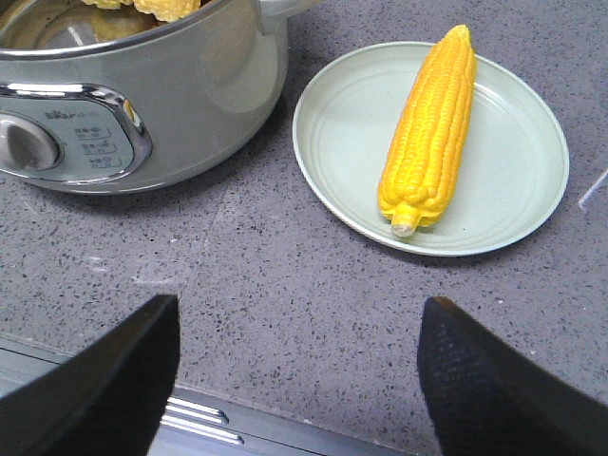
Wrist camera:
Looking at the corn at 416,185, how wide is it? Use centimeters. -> 5
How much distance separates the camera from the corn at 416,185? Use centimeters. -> 30
